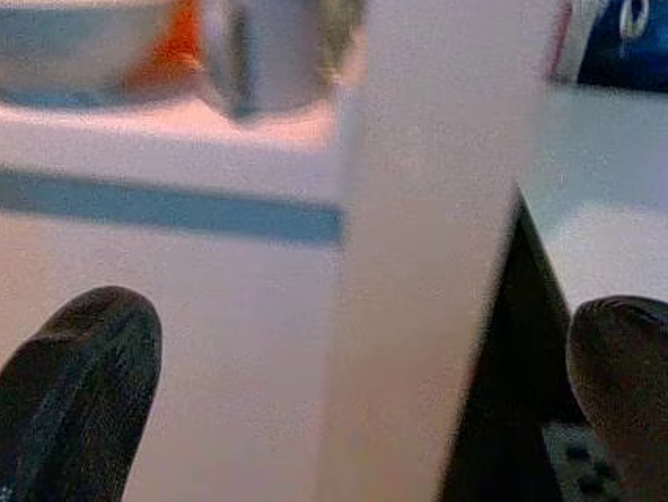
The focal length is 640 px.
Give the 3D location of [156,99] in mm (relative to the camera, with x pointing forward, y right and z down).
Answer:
(388, -109, -92)

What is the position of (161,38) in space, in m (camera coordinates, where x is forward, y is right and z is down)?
(0.407, -0.111, -0.136)

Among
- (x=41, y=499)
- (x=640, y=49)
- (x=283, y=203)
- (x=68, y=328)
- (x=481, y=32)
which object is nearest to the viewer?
(x=41, y=499)

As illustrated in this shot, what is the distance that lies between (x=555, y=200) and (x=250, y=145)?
0.865ft

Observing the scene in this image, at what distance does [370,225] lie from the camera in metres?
0.350

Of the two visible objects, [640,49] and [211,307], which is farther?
[640,49]

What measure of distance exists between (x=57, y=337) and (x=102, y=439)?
0.049 ft

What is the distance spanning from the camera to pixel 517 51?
11.32 inches

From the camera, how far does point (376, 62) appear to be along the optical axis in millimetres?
302

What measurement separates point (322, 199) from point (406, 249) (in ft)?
0.177

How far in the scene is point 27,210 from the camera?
0.404 meters

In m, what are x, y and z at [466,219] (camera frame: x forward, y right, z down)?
(0.337, 0.069, -0.017)

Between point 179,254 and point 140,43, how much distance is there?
13.0 cm

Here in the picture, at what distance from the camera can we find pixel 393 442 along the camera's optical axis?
0.441m

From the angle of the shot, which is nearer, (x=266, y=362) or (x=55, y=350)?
(x=55, y=350)

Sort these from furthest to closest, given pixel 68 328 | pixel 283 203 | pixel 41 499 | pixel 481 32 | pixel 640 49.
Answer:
pixel 640 49, pixel 283 203, pixel 481 32, pixel 68 328, pixel 41 499

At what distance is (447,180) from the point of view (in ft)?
1.074

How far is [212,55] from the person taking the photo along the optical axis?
0.354 meters

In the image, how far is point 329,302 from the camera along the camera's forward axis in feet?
1.307

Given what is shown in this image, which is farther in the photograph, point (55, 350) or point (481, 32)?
point (481, 32)

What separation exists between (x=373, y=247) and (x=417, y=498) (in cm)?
22.0

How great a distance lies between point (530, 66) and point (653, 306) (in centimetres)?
22.3

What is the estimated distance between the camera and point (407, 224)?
0.345 meters
